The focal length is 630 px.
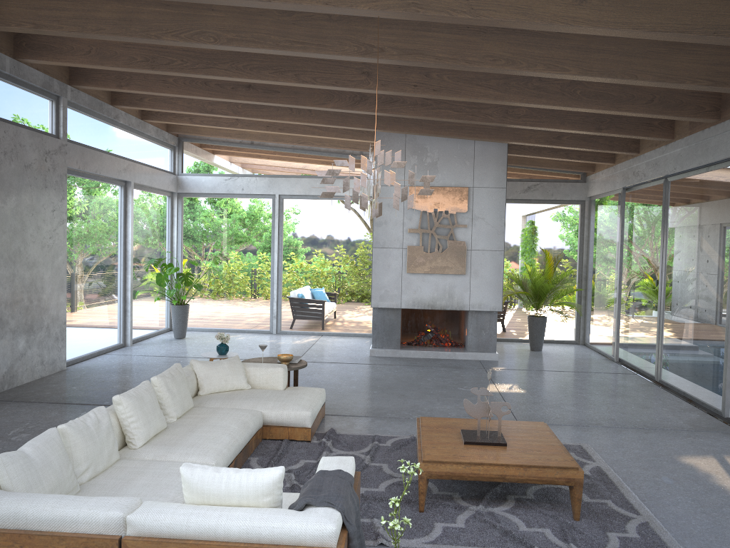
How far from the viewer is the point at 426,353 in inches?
391

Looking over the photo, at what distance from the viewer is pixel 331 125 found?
927 cm

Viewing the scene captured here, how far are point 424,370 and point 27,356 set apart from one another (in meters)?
5.07

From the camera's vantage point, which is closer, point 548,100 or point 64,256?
point 548,100

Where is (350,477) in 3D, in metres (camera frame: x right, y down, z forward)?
(-0.08, 1.07, 3.31)

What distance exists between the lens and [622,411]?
6891mm

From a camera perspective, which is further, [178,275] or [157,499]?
[178,275]

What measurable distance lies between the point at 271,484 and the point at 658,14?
3.99 m

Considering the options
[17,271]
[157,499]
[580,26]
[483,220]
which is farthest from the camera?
[483,220]

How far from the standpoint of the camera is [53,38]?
7.11 meters

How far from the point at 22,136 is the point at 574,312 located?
940 centimetres

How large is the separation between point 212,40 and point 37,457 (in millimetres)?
4006

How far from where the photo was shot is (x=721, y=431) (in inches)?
244

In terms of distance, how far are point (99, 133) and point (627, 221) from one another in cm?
814

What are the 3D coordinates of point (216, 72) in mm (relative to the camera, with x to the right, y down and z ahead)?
(-1645, -2229, 6998)

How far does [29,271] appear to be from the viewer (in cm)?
754

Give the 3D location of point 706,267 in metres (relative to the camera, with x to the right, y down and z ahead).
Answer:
(3.90, -0.08, 7.21)

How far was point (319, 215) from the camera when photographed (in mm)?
12112

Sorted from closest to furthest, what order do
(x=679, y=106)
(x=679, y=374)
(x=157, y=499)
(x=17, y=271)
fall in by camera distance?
1. (x=157, y=499)
2. (x=679, y=106)
3. (x=17, y=271)
4. (x=679, y=374)

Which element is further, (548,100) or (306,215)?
(306,215)

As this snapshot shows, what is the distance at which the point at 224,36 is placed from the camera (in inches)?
228

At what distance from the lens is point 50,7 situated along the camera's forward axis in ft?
19.3

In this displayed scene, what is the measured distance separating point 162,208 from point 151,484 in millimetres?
8932
